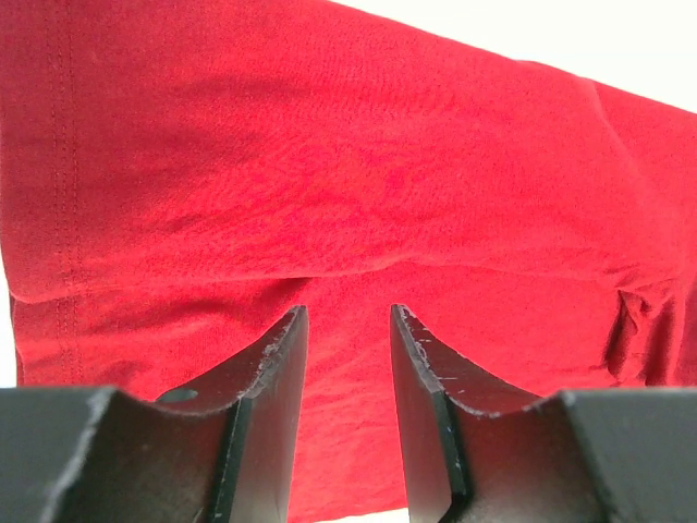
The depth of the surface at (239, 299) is 22 cm.
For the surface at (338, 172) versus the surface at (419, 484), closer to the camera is the surface at (419, 484).
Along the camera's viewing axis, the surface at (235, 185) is 20 cm out.
